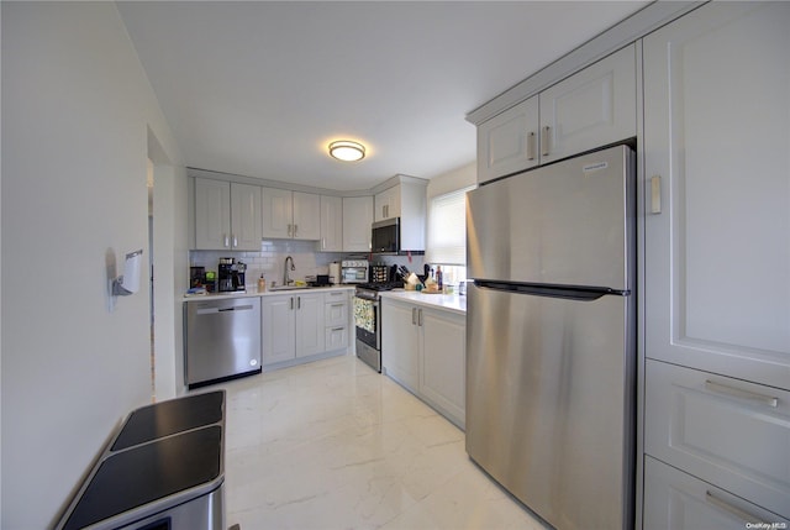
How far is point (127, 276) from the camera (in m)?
0.974
